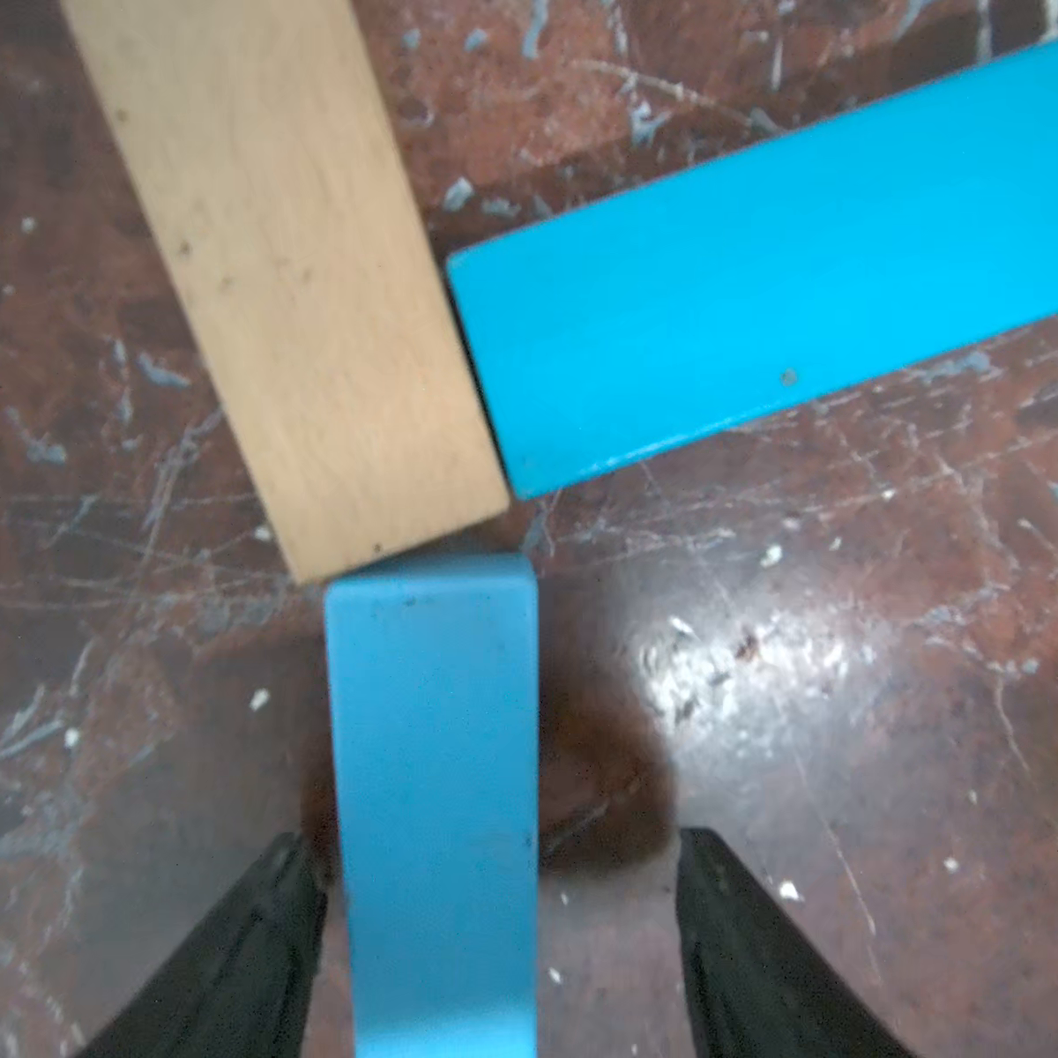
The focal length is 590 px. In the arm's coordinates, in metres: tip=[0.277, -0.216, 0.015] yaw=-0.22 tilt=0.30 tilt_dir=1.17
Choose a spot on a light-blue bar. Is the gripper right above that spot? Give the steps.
Light-blue bar: pixel (434, 805)
Going straight down, the gripper lands at: (493, 861)
Gap right in the image ≈ -0.008 m
Gap up in the image ≈ 0.015 m
Image right, in the arm's axes = (cos(yaw), sin(yaw)) = (cos(-0.22), sin(-0.22)) = (0.976, -0.218)
Image up, in the arm's axes = (-sin(yaw), cos(yaw)) = (0.218, 0.976)
Move = gap right × image right + gap up × image up = -0.008 × (0.976, -0.218) + 0.015 × (0.218, 0.976) = (-0.005, 0.016) m
Goal = tip + move = (0.277, -0.216) + (-0.005, 0.016) = (0.272, -0.200) m
Length of the move = √((-0.005)² + 0.016²) = 0.017 m
Lined up (within 0.02 m)? 0.017 < 0.02, so yes
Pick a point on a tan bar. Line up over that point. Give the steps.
Tan bar: pixel (282, 277)
Going straight down, the gripper lands at: (493, 861)
Gap right in the image ≈ -0.024 m
Gap up in the image ≈ 0.081 m
Image right, in the arm's axes = (cos(yaw), sin(yaw)) = (cos(-0.22), sin(-0.22)) = (0.976, -0.218)
Image up, in the arm's axes = (-sin(yaw), cos(yaw)) = (0.218, 0.976)
Move = gap right × image right + gap up × image up = -0.024 × (0.976, -0.218) + 0.081 × (0.218, 0.976) = (-0.006, 0.084) m
Goal = tip + move = (0.277, -0.216) + (-0.006, 0.084) = (0.271, -0.132) m
Length of the move = √((-0.006)² + 0.084²) = 0.084 m
Already lined up (within 0.02 m)? 0.084 ≥ 0.02, so no
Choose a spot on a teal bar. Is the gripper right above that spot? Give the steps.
Teal bar: pixel (814, 257)
Going straight down, the gripper lands at: (493, 861)
Gap right in the image ≈ 0.040 m
Gap up in the image ≈ 0.084 m
Image right, in the arm's axes = (cos(yaw), sin(yaw)) = (cos(-0.22), sin(-0.22)) = (0.976, -0.218)
Image up, in the arm's axes = (-sin(yaw), cos(yaw)) = (0.218, 0.976)
Move = gap right × image right + gap up × image up = 0.040 × (0.976, -0.218) + 0.084 × (0.218, 0.976) = (0.057, 0.073) m
Goal = tip + move = (0.277, -0.216) + (0.057, 0.073) = (0.334, -0.143) m
Length of the move = √(0.057² + 0.073²) = 0.093 m
Lined up (within 0.02 m)? 0.093 ≥ 0.02, so no
